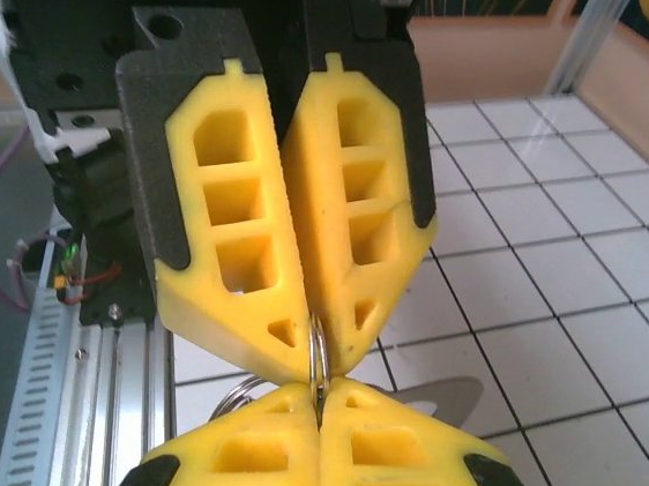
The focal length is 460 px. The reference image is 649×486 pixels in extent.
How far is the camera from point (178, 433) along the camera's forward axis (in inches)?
14.99

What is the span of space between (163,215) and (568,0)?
89.1 cm

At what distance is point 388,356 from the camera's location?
449 mm

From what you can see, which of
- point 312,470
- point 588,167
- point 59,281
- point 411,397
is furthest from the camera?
point 588,167

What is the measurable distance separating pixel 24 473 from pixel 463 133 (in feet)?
2.209

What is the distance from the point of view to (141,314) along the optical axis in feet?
1.453

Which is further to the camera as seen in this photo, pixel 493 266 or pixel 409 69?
pixel 493 266

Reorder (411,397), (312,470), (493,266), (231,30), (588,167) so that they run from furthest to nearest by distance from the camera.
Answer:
(588,167)
(493,266)
(411,397)
(231,30)
(312,470)

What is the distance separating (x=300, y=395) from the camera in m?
0.082

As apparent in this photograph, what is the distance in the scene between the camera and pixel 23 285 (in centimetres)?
45.9

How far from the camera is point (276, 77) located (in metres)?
0.108

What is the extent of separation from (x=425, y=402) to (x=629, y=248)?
0.353 m

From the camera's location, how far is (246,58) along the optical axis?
0.279 ft

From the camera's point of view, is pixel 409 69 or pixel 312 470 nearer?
pixel 312 470

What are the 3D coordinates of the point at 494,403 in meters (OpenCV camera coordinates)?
(0.158, 0.149, 0.428)

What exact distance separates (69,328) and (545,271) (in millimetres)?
518

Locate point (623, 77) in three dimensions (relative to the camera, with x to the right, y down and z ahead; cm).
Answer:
(49.7, -27.5, 76.7)

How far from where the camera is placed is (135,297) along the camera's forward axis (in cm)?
45.4

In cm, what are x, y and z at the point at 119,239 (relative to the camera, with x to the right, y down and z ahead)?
(-20.5, -0.3, 44.7)

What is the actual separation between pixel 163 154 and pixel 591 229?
63.4cm

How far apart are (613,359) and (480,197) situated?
0.244 metres

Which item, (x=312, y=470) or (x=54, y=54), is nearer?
(x=312, y=470)

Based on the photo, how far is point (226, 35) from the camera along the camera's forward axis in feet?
0.279
